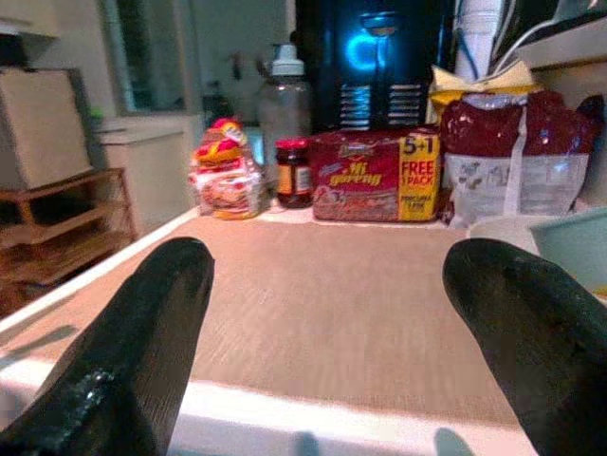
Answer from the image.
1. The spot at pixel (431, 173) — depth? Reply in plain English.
The distance between the lens and the spot at pixel (431, 173) is 49.8 cm.
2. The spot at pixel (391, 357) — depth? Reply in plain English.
The distance between the lens and the spot at pixel (391, 357) is 26.9 cm.
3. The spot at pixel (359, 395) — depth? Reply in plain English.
The distance between the lens and the spot at pixel (359, 395) is 23.9 cm.
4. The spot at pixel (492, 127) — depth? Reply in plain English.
The distance between the lens and the spot at pixel (492, 127) is 45.6 cm.
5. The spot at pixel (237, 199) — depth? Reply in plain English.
The distance between the lens and the spot at pixel (237, 199) is 55.1 cm.
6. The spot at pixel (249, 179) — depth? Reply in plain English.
The distance between the lens and the spot at pixel (249, 179) is 55.1 cm.
